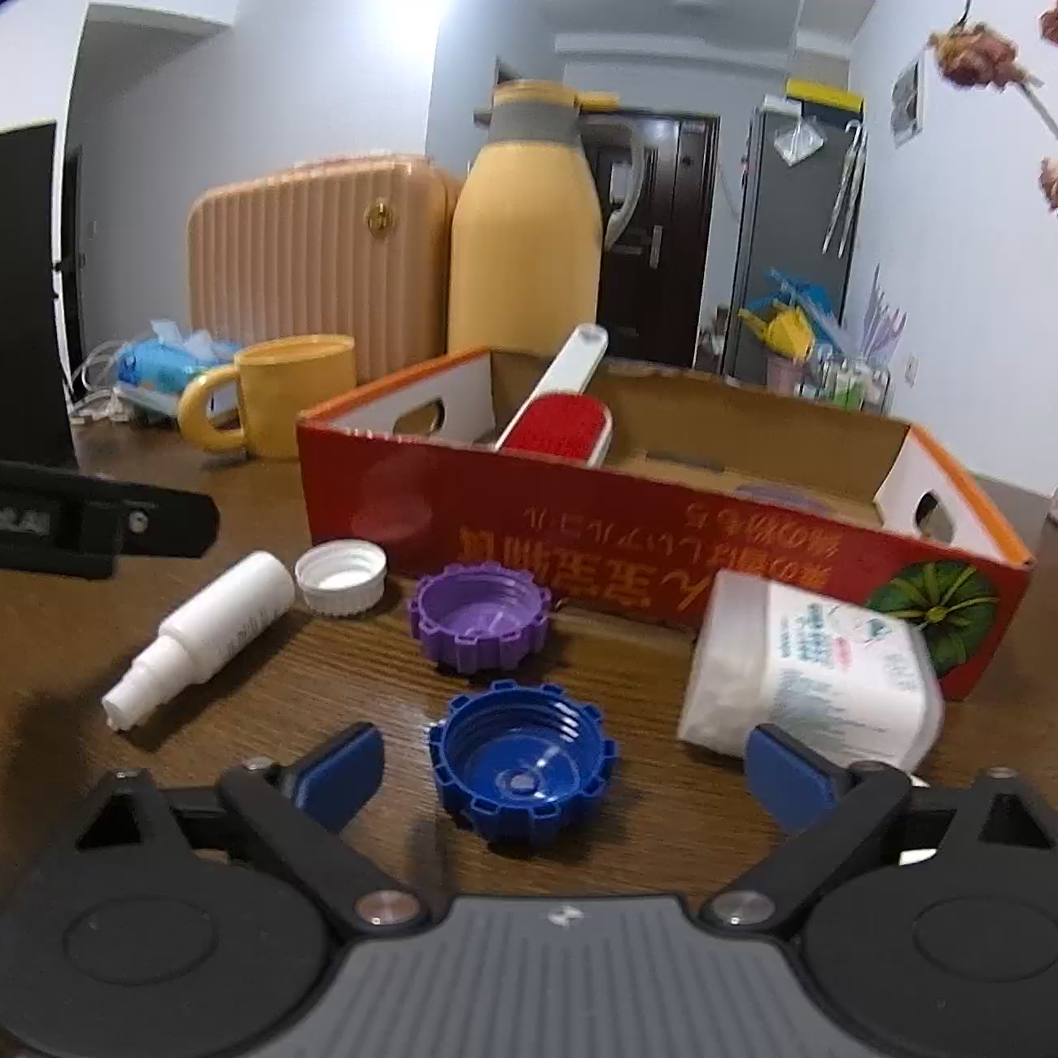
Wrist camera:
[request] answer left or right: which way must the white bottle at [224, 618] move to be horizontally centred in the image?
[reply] right
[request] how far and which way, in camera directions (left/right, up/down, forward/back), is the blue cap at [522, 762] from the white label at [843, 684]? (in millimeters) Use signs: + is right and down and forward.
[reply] (-98, +23, +7)
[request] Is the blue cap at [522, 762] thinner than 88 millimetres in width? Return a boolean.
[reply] true
